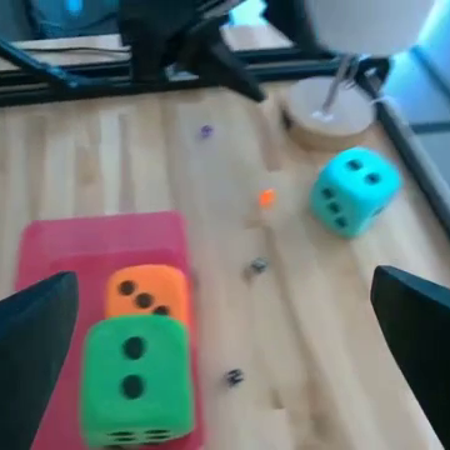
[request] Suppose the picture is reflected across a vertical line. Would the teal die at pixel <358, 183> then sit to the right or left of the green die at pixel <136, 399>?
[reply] left
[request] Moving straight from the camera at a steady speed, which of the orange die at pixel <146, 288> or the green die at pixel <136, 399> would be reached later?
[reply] the orange die
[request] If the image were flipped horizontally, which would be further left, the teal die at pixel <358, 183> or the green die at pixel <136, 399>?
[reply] the teal die
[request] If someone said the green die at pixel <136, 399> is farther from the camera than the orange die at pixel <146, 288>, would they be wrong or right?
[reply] wrong
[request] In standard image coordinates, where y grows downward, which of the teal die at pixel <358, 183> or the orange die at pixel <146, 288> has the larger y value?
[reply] the orange die
